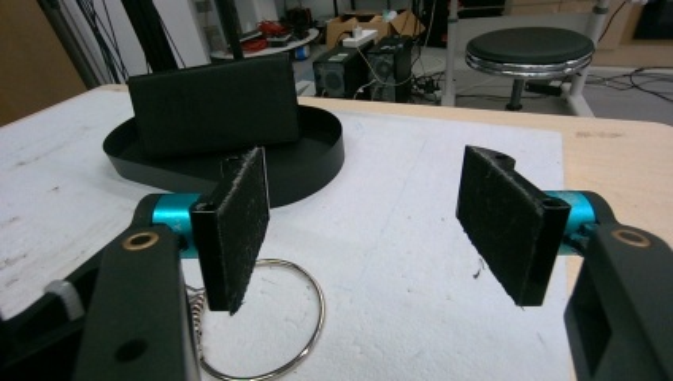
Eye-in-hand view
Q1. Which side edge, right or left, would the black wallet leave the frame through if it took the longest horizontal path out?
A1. right

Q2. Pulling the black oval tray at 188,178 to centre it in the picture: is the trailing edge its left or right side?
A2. left

